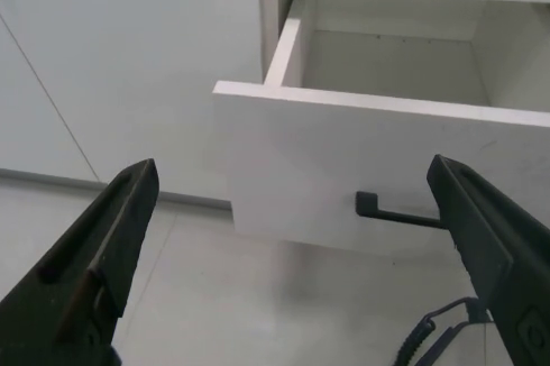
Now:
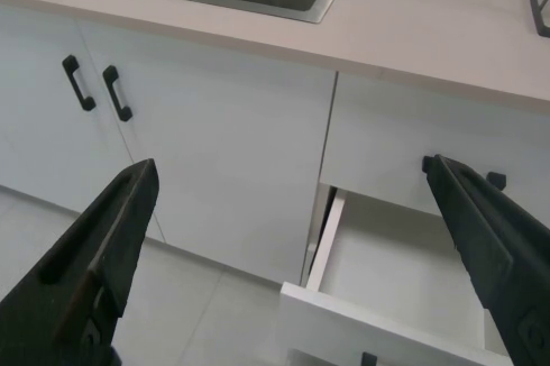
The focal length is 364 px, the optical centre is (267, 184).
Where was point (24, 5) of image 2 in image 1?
out of view
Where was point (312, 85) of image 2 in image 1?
out of view
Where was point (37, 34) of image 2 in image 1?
out of view
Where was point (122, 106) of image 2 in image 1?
out of view
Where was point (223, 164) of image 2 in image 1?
out of view
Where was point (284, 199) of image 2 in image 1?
[221, 39]
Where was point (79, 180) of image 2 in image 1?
out of view
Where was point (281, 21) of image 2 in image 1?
out of view
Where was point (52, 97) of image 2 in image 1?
out of view
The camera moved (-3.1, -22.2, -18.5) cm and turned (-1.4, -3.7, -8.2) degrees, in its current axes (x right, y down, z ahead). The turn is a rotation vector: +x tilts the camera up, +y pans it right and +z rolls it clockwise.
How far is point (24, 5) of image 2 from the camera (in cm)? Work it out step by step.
Match in image 1: out of view, so can't triangulate
Depth ≈ 48.3 cm
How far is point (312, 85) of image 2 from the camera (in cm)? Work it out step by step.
Match in image 1: out of view, so can't triangulate
Depth ≈ 44.1 cm
